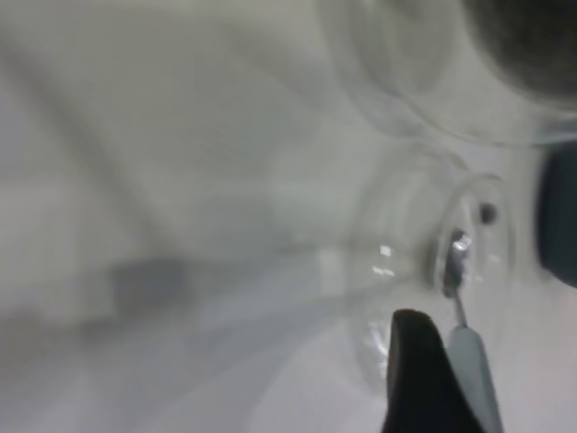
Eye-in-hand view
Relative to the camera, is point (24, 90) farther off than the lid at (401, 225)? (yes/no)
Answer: no
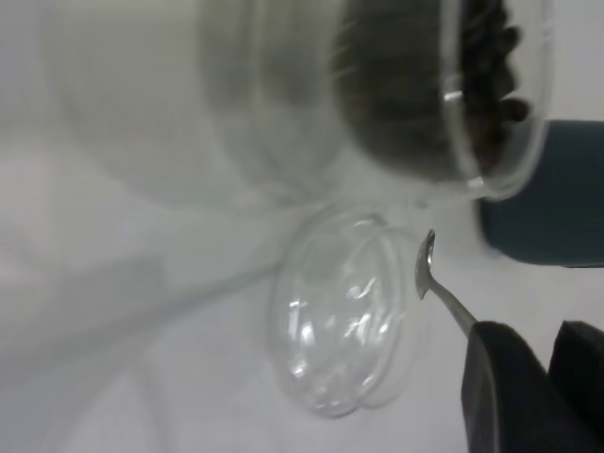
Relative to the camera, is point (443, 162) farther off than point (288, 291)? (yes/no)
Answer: no
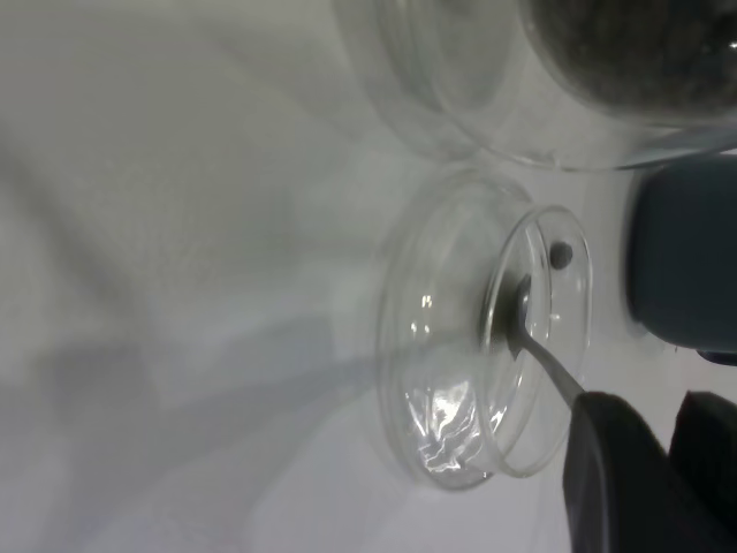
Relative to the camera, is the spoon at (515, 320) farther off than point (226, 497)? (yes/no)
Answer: yes
